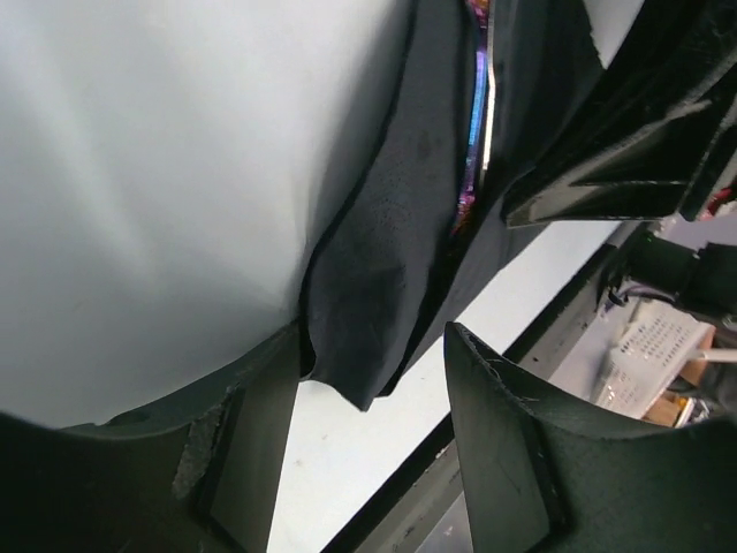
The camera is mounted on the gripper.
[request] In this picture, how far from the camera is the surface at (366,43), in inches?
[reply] 5 inches
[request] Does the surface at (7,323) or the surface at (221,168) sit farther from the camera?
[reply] The surface at (221,168)
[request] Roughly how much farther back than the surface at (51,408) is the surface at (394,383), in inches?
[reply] 4 inches
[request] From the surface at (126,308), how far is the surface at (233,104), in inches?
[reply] 2 inches
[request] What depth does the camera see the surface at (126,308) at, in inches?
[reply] 4 inches
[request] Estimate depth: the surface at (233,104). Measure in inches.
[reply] 4 inches
